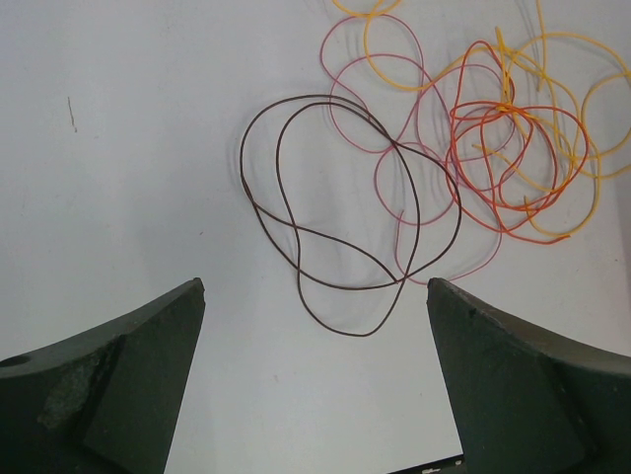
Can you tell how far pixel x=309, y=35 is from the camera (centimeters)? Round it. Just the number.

29

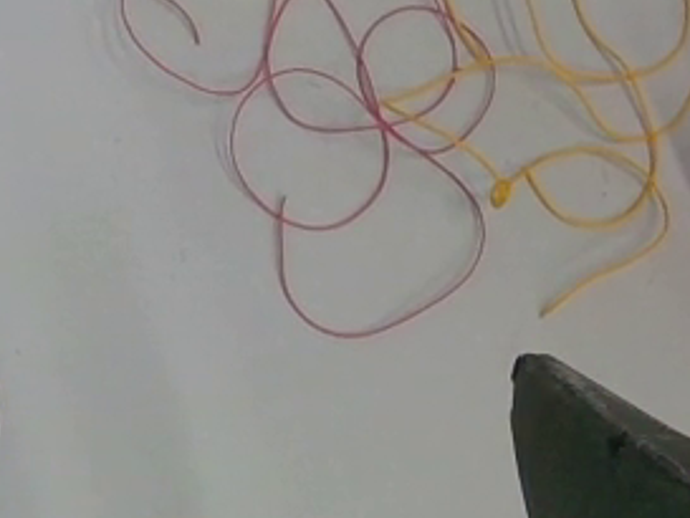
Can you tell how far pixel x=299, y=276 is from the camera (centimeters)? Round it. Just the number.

40

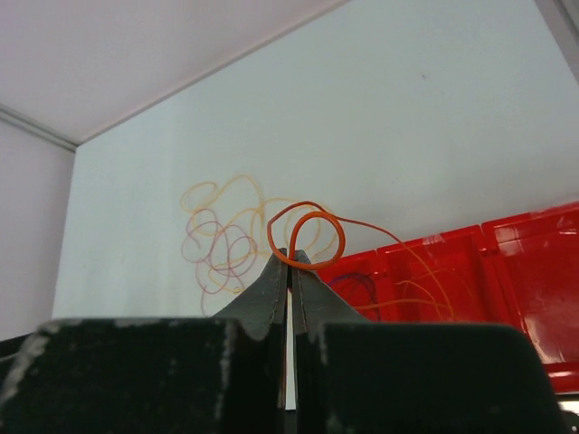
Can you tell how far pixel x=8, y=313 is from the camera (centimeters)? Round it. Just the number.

80

